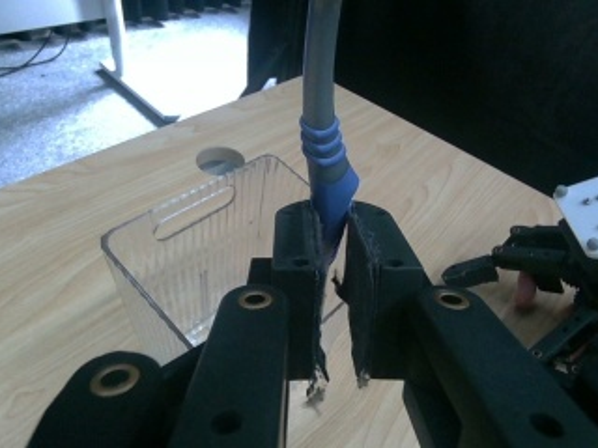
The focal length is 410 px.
Q: checking depth order, the spoon near (320, 122) or the spot at (537, 228) nearer the camera?
A: The spoon near (320, 122).
Q: Quick one: depth of the spot at (197, 277)?
A: 9.8 inches.
Q: Find the real distance, not the image one, between the spot at (537, 228) and the spoon near (320, 122).
A: 11.2 inches.
Q: How big is the depth gap between the spot at (167, 73) and the spot at (563, 355)?
A: 57.9 inches.
Q: What's the camera's distance to the spot at (156, 109)?
A: 57.9 inches.
Q: how far the spot at (563, 355) from the spot at (156, 109)
A: 58.4 inches.
Q: distance the spot at (479, 56) and the spot at (197, 277)
A: 47.7 inches.
